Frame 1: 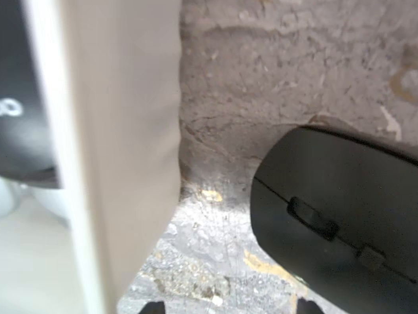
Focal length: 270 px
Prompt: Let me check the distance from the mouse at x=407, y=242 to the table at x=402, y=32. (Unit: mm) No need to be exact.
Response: 60mm

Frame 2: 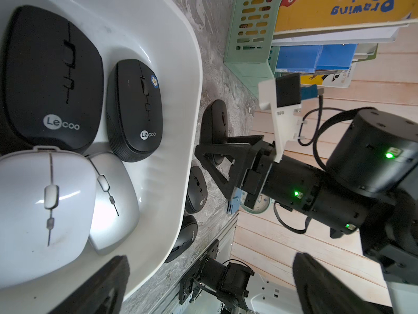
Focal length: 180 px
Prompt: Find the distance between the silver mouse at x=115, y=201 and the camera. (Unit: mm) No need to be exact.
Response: 176mm

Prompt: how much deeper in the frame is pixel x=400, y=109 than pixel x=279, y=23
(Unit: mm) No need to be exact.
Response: 197mm

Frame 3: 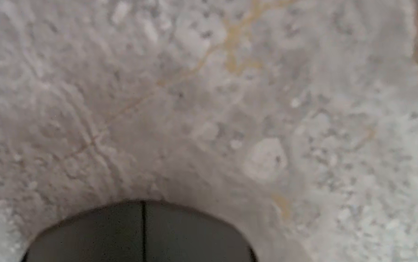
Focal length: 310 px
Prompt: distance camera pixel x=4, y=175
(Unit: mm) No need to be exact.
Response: 57mm

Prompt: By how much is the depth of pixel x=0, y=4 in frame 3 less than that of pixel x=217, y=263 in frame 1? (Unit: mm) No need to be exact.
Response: 88mm

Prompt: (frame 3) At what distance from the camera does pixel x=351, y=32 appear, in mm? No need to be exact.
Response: 75mm

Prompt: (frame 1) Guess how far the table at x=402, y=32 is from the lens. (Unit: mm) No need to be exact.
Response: 78mm

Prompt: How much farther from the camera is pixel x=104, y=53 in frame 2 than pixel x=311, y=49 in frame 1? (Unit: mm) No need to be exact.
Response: 72mm

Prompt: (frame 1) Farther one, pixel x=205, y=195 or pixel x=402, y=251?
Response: pixel x=205, y=195

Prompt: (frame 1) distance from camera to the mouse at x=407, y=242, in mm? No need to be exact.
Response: 74mm

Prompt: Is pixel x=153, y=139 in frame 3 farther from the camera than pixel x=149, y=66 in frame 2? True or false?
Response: false

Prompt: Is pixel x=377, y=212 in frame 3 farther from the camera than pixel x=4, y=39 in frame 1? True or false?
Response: true

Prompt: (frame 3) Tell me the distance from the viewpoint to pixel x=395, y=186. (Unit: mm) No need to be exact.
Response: 94mm

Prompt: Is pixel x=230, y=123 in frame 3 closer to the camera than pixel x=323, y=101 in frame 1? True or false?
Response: true

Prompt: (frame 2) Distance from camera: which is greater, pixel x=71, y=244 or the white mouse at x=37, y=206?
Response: pixel x=71, y=244

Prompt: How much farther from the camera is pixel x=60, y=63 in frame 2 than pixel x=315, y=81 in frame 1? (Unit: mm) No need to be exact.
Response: 29mm

